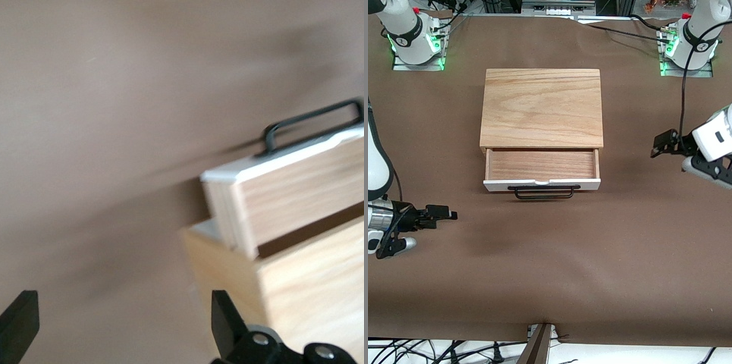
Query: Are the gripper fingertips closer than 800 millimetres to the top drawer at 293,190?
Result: yes
